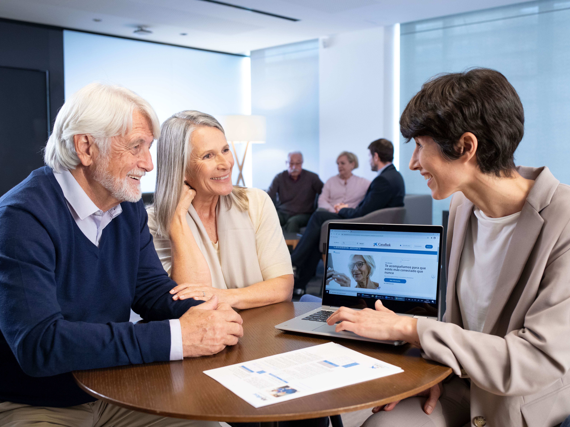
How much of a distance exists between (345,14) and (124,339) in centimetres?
563

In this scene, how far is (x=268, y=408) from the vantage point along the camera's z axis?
36.2 inches

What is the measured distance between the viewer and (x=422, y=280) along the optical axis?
4.52 feet

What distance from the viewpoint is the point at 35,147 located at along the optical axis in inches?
255

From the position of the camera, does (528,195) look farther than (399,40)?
No

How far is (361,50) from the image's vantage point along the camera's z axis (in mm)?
6867

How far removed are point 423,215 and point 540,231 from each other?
5025 mm

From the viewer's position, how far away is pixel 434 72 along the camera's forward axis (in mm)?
6145

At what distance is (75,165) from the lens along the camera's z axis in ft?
4.55

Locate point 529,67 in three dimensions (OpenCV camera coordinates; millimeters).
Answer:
(2750, -1650, 5487)

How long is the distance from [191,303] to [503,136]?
0.98m

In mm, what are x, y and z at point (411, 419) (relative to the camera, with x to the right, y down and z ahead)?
(333, 543, 1293)

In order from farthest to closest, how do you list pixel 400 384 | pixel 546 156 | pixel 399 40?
1. pixel 399 40
2. pixel 546 156
3. pixel 400 384

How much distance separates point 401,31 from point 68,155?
6081 millimetres

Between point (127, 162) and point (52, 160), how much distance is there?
0.65ft

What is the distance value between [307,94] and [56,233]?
266 inches

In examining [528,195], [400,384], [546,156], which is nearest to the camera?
[400,384]

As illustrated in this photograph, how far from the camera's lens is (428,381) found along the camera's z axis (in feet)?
3.40

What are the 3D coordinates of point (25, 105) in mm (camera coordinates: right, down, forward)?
(-3308, -1381, 6397)

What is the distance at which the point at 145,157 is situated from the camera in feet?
4.91

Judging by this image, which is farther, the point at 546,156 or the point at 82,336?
the point at 546,156

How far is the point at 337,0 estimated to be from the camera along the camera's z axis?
208 inches
